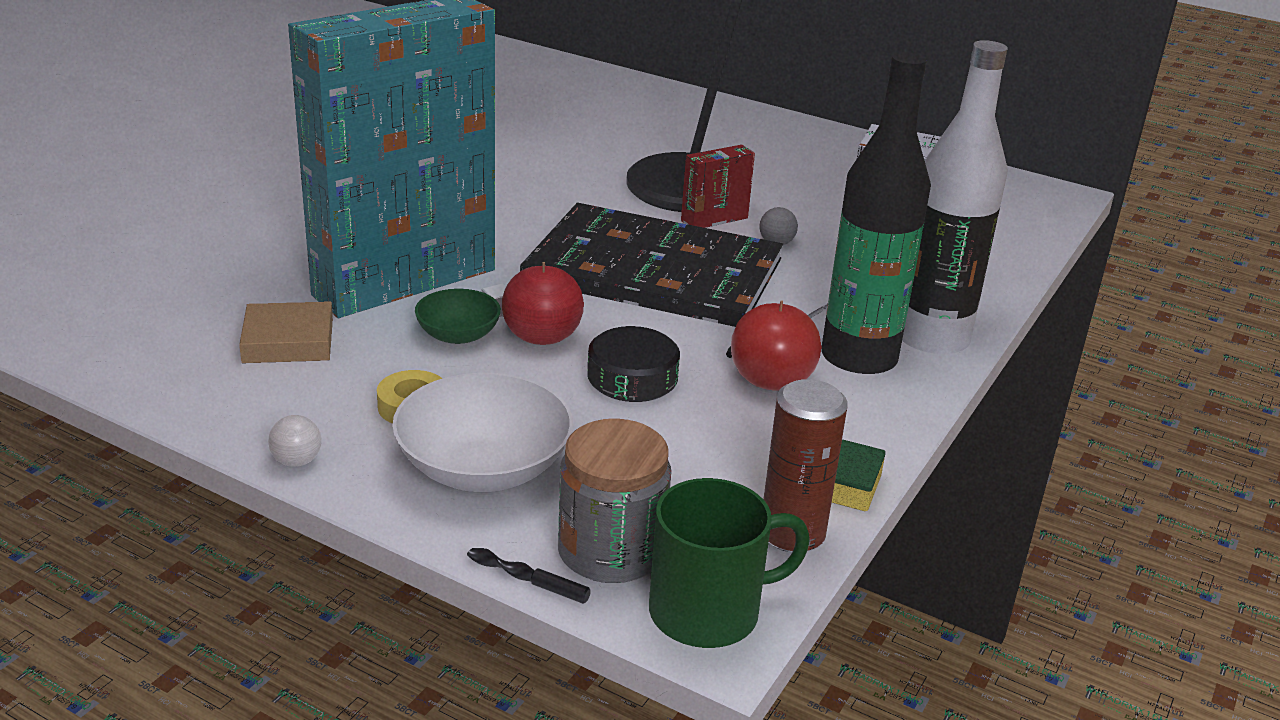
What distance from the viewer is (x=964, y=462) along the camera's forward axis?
197.4 centimetres

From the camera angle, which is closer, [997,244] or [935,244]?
[935,244]

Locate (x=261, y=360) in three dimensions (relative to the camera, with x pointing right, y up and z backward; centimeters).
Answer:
(-35.1, 0.0, -124.6)

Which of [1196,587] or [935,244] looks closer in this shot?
[935,244]

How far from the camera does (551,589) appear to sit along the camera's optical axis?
0.998 m

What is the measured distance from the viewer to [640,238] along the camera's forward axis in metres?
1.466

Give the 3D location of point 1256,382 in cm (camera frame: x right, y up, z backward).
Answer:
(128.1, -4.7, -279.3)

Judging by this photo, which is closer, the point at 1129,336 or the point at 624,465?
the point at 624,465

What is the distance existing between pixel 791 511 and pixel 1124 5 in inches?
35.01

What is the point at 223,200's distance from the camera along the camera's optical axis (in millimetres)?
1529

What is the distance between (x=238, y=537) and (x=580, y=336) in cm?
111.0

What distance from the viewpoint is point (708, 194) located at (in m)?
1.515

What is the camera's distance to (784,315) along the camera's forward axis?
48.14 inches

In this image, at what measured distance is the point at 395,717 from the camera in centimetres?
189.3

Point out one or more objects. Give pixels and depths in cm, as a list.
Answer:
- bottle (880, 233): 121.1 cm
- can (633, 363): 121.7 cm

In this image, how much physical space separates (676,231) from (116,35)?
0.996m

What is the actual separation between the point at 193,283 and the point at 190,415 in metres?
0.240

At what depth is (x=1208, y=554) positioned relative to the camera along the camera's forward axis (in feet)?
7.556
